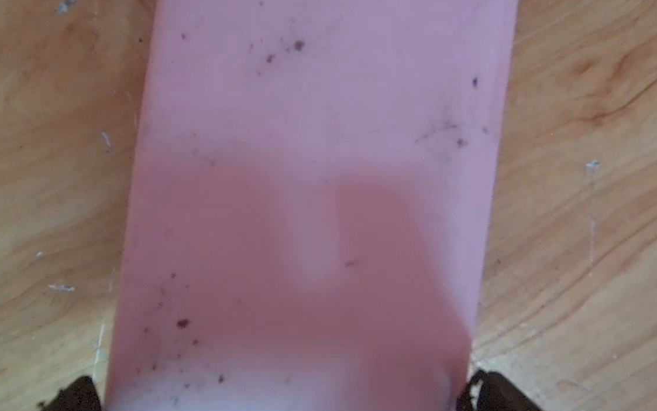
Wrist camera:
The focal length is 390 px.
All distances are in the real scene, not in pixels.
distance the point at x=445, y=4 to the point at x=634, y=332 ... 113 mm.
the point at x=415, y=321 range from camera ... 99 mm.
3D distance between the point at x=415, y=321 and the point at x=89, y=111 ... 114 mm.
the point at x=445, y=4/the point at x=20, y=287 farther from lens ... The point at x=20, y=287.
